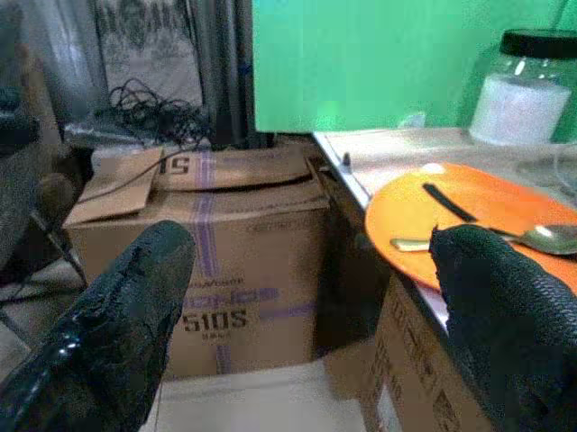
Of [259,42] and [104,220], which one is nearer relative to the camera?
[259,42]

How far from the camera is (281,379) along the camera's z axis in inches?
37.68

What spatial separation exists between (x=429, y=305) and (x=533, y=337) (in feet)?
0.806

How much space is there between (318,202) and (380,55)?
0.989ft

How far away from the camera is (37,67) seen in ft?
3.661

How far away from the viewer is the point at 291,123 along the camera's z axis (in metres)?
0.609

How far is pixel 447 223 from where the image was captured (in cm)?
38.3

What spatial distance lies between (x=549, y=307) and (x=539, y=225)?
375 mm

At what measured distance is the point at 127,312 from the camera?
64 millimetres

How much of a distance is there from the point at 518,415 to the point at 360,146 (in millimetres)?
526

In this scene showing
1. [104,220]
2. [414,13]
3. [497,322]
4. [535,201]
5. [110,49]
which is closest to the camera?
[497,322]

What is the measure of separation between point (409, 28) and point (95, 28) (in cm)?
117.8

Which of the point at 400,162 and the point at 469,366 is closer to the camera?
the point at 469,366

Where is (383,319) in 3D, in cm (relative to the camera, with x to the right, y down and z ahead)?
(18.5, 20.8, 71.4)

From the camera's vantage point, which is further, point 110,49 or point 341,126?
point 110,49

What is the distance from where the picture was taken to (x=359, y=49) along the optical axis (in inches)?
21.87

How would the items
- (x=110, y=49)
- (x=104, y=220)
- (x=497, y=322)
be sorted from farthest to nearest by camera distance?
(x=110, y=49), (x=104, y=220), (x=497, y=322)

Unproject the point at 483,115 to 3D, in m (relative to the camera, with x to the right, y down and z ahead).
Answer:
(0.289, -0.144, 0.541)

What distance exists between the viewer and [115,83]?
4.448 ft

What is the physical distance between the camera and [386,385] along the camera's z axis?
2.332 feet

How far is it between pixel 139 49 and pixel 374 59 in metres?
1.095

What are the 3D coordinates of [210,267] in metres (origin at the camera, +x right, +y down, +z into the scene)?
(-0.161, 0.114, 0.754)

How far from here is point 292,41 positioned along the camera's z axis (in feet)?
1.795
